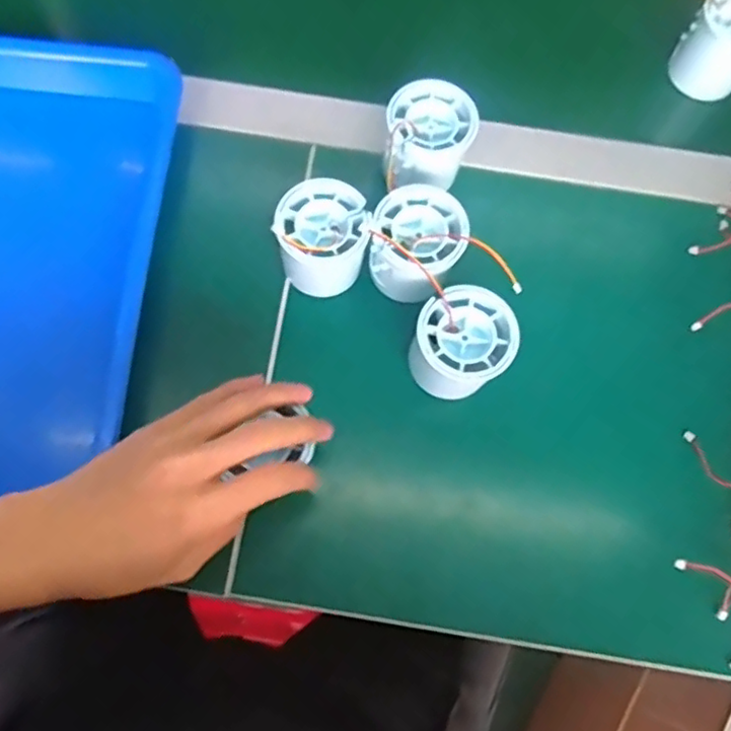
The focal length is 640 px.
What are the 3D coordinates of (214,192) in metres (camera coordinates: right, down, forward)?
(-0.105, -0.120, 0.440)

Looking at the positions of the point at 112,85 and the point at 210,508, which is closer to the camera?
the point at 210,508

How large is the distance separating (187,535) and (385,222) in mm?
209

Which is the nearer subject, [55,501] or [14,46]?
[55,501]

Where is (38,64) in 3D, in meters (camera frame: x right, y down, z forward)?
(-0.222, -0.204, 0.422)

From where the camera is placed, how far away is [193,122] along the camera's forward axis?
0.423 m

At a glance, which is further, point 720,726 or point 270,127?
point 720,726

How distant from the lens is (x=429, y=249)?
377mm

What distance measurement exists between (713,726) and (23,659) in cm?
64.4

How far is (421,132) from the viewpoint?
0.405m

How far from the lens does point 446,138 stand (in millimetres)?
402

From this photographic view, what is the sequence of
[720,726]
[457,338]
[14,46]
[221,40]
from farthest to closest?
[221,40], [720,726], [14,46], [457,338]

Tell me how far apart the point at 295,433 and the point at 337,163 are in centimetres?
21.8

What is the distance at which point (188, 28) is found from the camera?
1045 mm

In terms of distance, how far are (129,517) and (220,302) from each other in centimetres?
20.3

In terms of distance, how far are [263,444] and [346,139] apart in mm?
246

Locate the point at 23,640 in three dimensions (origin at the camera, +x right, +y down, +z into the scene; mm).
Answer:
(-238, 191, 430)

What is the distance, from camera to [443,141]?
402 millimetres

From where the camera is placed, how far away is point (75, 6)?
904 mm

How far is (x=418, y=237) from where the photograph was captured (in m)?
0.382

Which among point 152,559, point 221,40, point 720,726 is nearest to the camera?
point 152,559

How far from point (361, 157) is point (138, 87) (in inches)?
6.36

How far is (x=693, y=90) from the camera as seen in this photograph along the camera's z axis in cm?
47.8
